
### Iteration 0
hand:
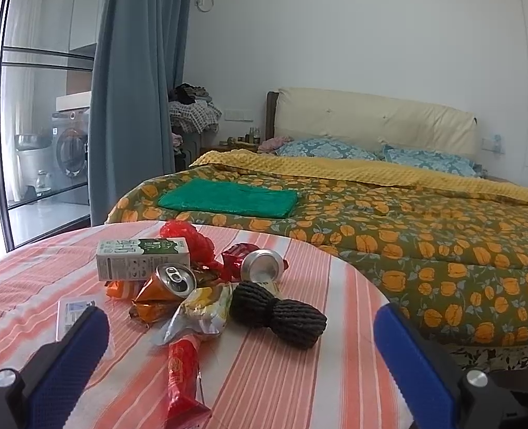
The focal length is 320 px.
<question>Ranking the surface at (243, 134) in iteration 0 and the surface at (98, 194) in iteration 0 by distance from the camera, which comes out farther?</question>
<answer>surface at (243, 134) in iteration 0</answer>

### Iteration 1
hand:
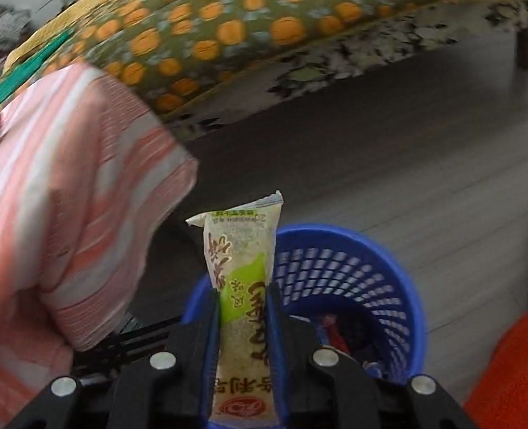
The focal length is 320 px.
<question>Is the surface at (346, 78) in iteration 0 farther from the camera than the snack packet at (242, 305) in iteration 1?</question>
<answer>yes</answer>
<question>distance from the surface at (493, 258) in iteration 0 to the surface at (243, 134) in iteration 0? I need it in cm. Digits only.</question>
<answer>238</answer>

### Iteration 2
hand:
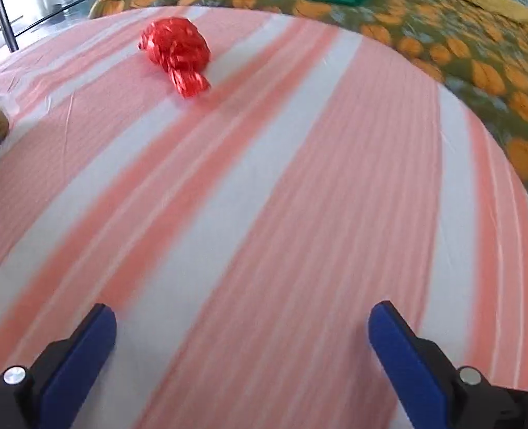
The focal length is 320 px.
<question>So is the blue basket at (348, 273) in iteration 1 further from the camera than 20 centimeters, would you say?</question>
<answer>yes</answer>
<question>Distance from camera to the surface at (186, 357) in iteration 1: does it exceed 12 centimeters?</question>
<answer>no</answer>
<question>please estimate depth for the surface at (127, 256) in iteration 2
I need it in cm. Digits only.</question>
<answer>13</answer>
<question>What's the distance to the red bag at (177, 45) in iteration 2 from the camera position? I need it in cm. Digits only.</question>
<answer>22</answer>
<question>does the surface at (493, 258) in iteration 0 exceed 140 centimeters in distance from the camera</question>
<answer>no</answer>
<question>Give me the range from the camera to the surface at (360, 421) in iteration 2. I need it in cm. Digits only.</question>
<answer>10</answer>
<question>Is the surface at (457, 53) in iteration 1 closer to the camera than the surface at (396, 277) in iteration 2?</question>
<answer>no</answer>
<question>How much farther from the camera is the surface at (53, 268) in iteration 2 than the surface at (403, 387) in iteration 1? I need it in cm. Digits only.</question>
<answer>6</answer>
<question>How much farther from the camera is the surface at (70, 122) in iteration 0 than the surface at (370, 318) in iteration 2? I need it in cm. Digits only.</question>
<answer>218</answer>
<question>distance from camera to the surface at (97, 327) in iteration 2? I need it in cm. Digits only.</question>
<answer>10</answer>
